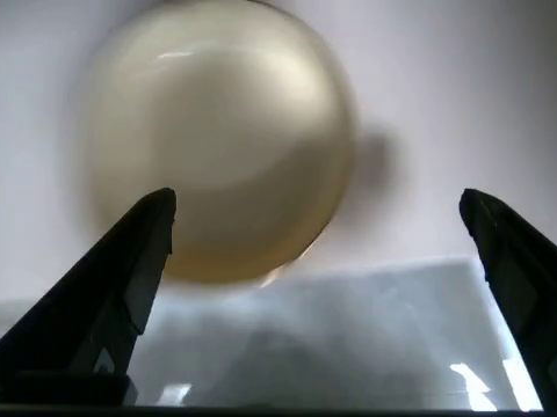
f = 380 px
The spot at (212, 392) sits 643 millimeters from the camera.
The spot at (344, 361) sits 594 millimeters from the camera.
The spot at (431, 361) sits 564 millimeters from the camera.
The spot at (447, 379) sits 557 millimeters from the camera.
The spot at (16, 38) sits 250 millimeters from the camera.
